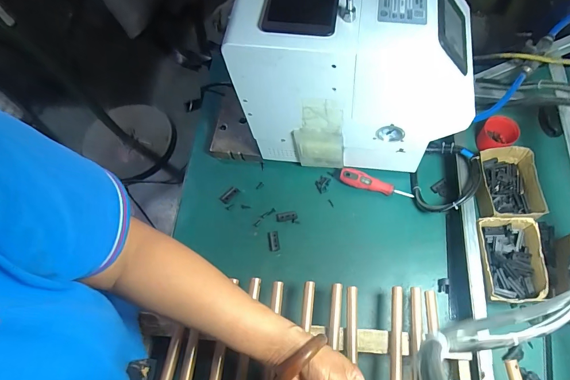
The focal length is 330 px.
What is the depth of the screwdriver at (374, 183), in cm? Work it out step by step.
Edges: (339, 174), (413, 195)
Real span across the line of sight: about 14.7 cm
Span in pixels = sqrt((413 - 339)^2 + (195 - 174)^2) = 77 px
Distance from the camera = focal length * real span / span in pixels = 330 * 14.7 / 77 = 63.0 cm
